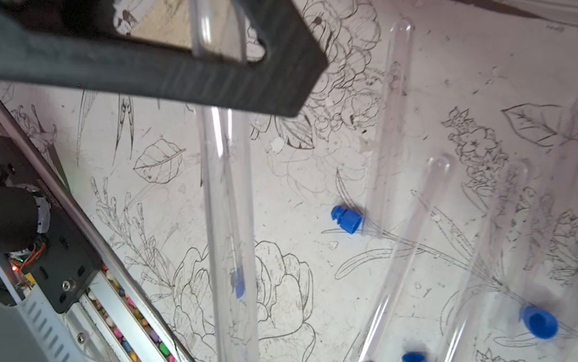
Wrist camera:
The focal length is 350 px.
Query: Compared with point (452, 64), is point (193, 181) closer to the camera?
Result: No.
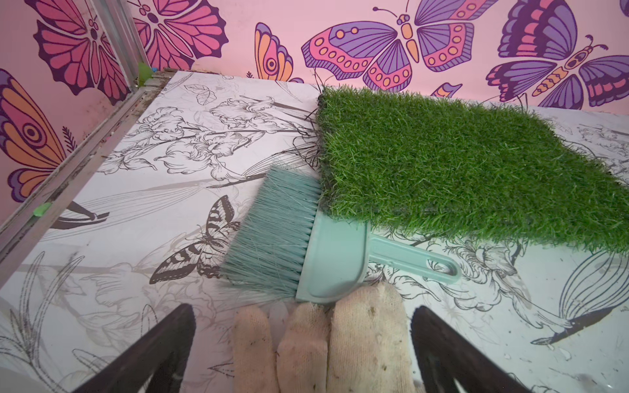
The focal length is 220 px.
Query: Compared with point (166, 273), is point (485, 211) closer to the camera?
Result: No.
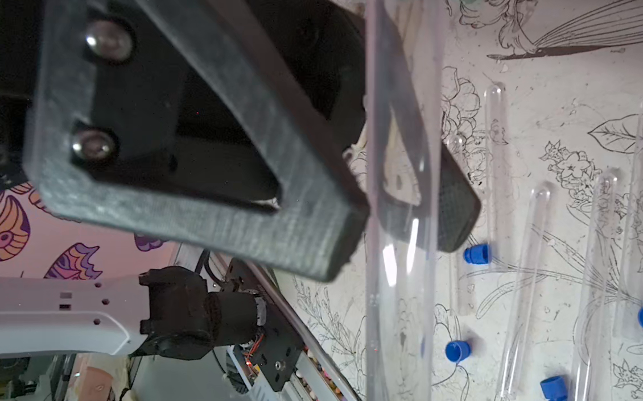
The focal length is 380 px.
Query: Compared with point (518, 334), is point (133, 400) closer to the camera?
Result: No.
